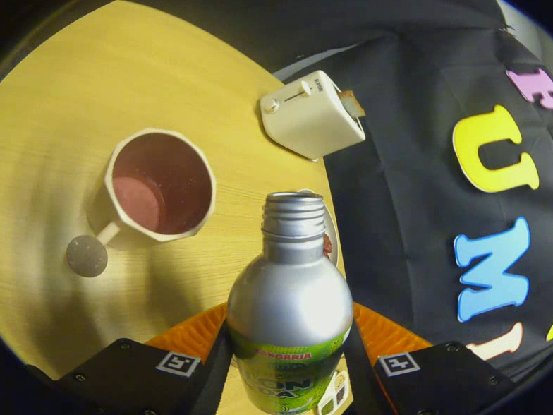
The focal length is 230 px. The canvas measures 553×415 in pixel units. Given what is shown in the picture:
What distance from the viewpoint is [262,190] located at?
0.394 meters

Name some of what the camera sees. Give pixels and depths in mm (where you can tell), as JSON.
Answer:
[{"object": "yellow wood-grain table", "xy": [69, 99]}, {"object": "cream toaster", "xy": [311, 114], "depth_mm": 387}, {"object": "beige cup", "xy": [157, 187]}, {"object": "wooden table", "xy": [46, 127]}, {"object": "uncapped silver bottle", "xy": [289, 303], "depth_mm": 87}]

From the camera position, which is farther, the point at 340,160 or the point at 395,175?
the point at 340,160

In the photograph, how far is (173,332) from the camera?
0.095m

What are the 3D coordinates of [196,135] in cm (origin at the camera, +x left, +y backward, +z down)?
(11.9, -31.2, -12.0)

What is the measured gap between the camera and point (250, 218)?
13.54 inches

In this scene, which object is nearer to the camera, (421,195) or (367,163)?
(421,195)

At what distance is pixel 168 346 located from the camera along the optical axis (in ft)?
0.269

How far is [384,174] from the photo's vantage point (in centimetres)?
66.7

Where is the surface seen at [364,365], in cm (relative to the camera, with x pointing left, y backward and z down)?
(-3.7, -7.3, 8.0)

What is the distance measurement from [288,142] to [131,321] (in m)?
0.447

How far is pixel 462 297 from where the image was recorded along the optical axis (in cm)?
48.2

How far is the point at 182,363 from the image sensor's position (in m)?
0.066

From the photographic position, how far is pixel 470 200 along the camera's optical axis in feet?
1.685

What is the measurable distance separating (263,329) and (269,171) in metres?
0.375

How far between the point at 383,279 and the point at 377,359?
2.152 feet

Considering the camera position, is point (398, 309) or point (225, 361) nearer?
point (225, 361)

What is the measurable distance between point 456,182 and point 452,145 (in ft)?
0.460
